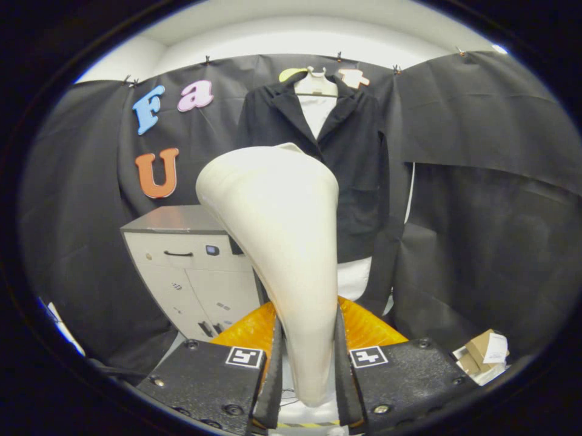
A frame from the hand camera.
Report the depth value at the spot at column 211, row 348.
61 mm.

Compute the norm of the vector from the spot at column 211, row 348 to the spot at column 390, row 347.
Around 78 mm, point to point.

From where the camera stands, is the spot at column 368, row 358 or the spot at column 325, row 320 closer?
The spot at column 368, row 358, by the look of it.

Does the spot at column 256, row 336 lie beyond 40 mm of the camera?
yes

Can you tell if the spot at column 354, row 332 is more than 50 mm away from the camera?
yes

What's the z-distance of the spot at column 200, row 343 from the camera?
Depth: 63 mm.

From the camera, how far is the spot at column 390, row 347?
Roughly 56 mm.

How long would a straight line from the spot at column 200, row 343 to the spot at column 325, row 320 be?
It comes to 70 mm.

